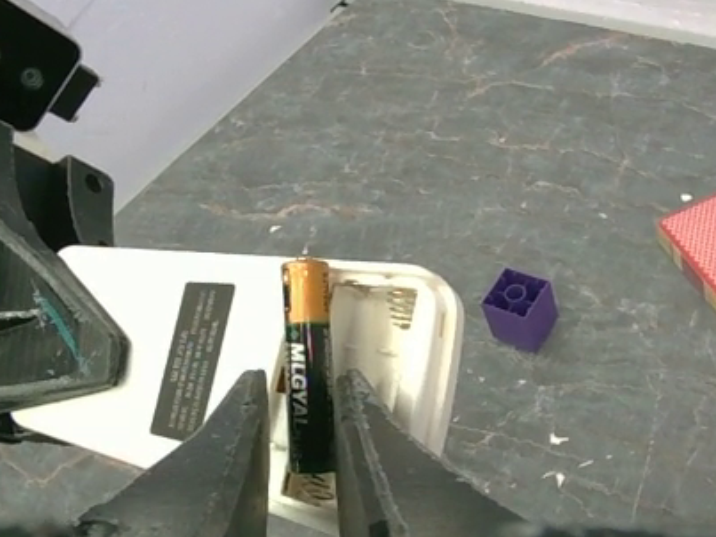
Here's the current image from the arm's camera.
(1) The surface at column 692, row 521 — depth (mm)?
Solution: approximately 407 mm
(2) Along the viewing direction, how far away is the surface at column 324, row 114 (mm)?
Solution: approximately 756 mm
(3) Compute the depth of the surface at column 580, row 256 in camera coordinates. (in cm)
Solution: approximately 54.3 cm
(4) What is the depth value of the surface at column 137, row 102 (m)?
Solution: approximately 0.826 m
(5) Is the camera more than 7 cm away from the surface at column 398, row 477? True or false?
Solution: true
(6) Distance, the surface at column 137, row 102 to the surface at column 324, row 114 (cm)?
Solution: approximately 21.9 cm
